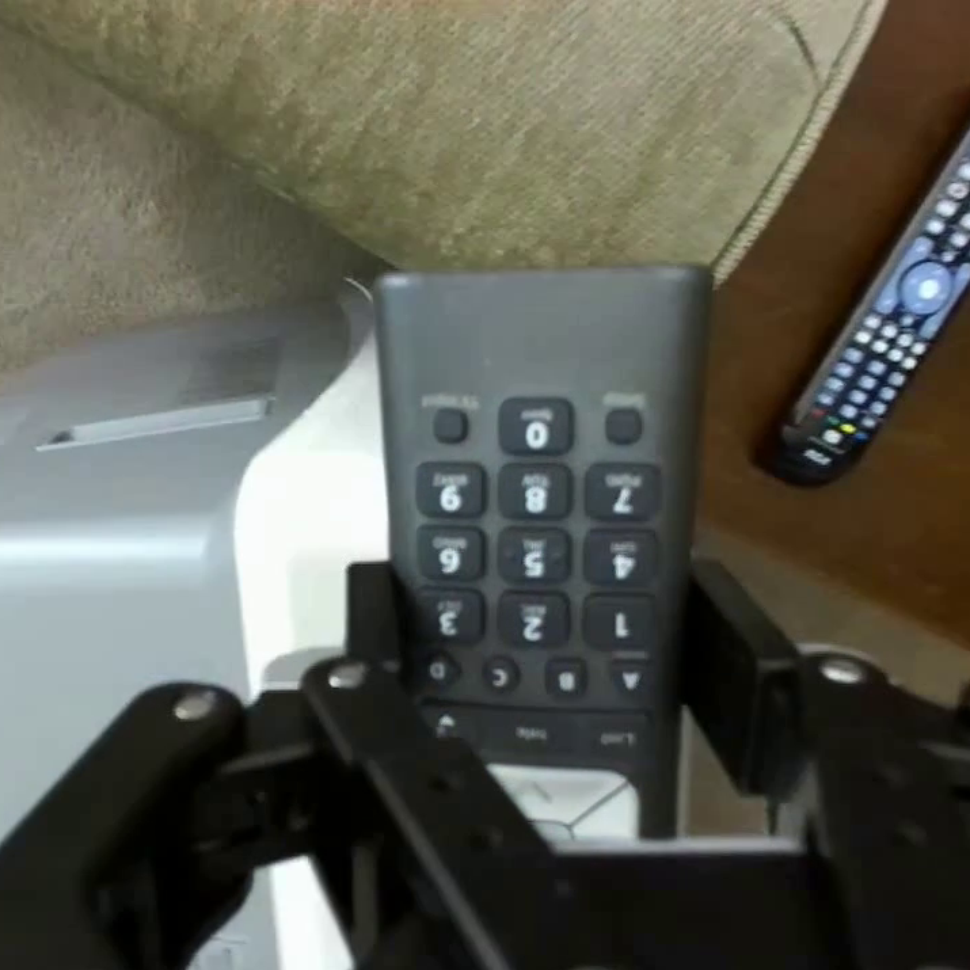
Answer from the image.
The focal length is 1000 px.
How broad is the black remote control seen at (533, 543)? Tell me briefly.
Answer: 0.045 m
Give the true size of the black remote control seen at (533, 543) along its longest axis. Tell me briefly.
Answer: Best guess, 0.078 m.
